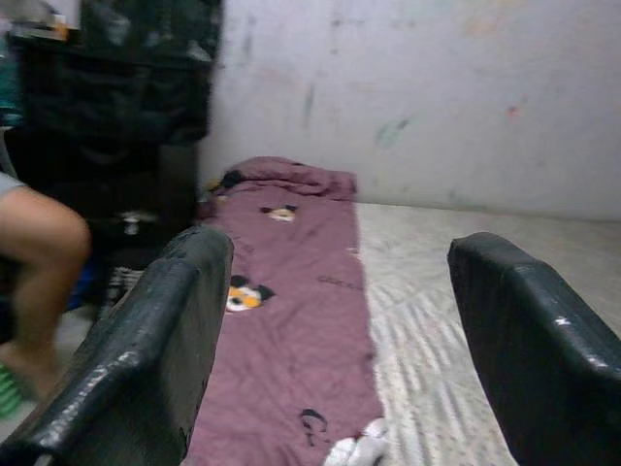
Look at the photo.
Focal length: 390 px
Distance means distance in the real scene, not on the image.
Q1. Distance of the spot at pixel <49, 73> relative to the spot at pixel <374, 259>? Roughly is fine.
A1. 88 cm.

Q2. Distance of the spot at pixel <393, 419> relative to the spot at pixel <67, 266>? Roughly is fine.
A2. 73 cm.

Q3. Distance of the spot at pixel <341, 28> relative to the spot at pixel <461, 38>? Roughly is fine.
A3. 37 cm.

